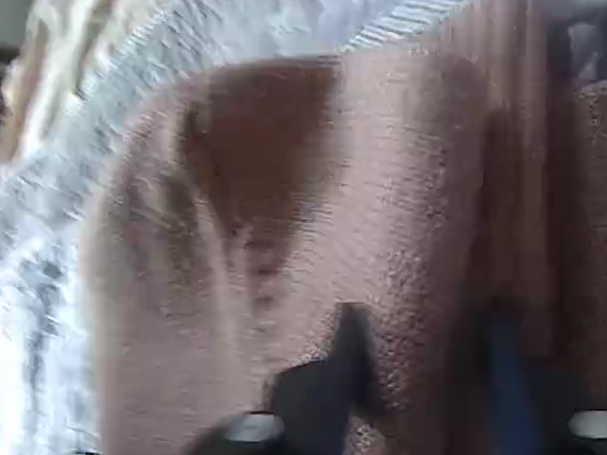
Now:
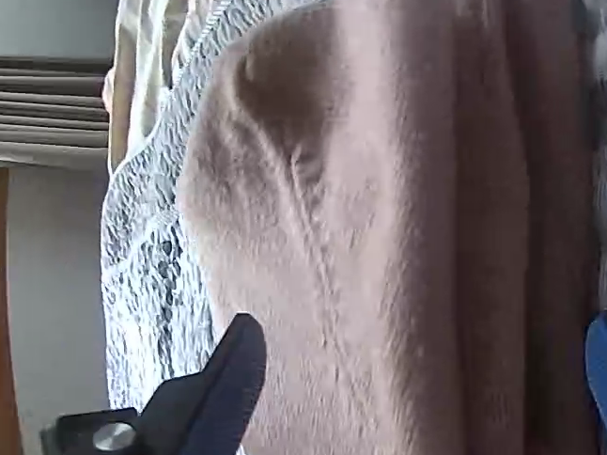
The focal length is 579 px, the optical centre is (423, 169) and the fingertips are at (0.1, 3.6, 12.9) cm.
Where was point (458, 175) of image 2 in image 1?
[466, 293]
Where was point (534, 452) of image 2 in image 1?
out of view
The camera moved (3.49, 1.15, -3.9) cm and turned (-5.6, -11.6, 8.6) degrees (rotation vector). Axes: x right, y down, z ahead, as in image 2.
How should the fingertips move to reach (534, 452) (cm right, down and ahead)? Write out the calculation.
Same point in image 1: out of view, so can't triangulate
Estimated depth ~ 14.6 cm
Right of the camera ~ 3.1 cm
Down from the camera ~ 7.9 cm
Offset = (right, down, depth) - fingertips = (3.1, 7.9, 14.6) - (0.1, 3.6, 12.9) = (3.0, 4.3, 1.7) cm
Between the fingers? no
